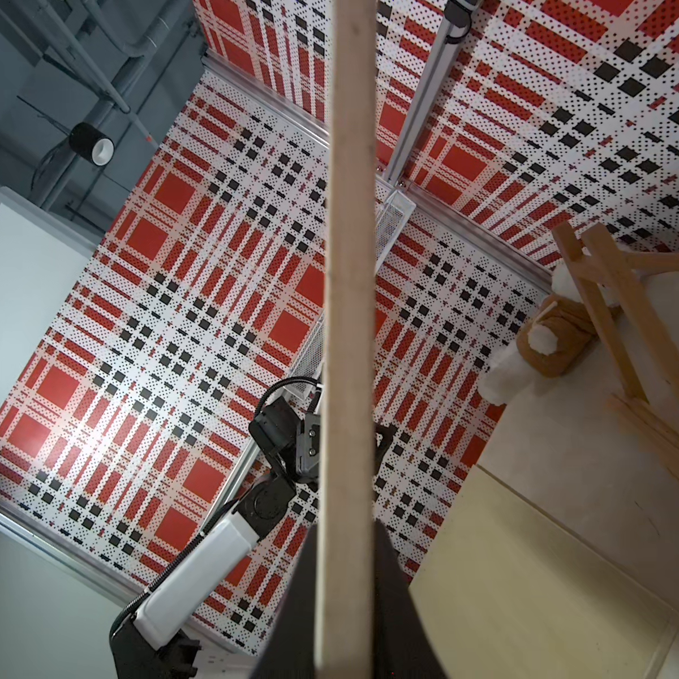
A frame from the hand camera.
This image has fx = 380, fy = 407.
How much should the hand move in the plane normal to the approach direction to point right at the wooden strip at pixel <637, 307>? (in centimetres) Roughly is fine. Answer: 25 centimetres right; 4 centimetres down
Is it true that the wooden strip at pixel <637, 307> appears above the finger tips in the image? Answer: yes
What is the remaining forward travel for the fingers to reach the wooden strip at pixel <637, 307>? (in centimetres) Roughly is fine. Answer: around 23 centimetres
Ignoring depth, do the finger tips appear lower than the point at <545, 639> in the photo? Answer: no
